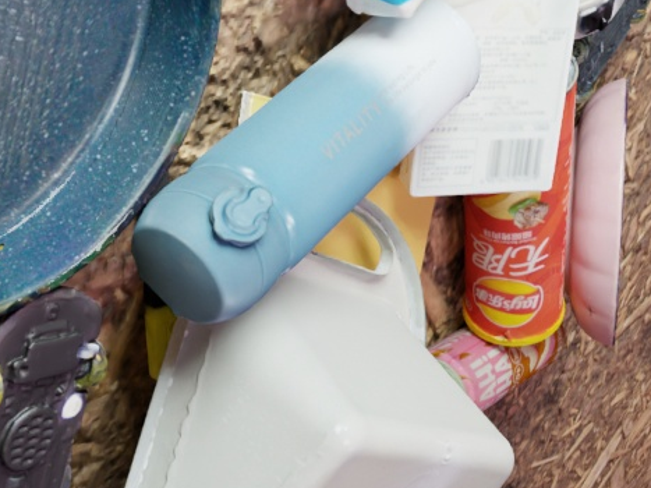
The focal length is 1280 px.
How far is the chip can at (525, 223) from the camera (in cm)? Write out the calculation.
Edge pixels: (573, 61), (557, 330)
Actual size across the view ≈ 17.4 cm
Size in pixels = √((573 - 557)² + (330 - 61)²) = 269 px
Distance = focal length × actual size / size in pixels = 1280 × 17.4 / 269 = 82.8 cm
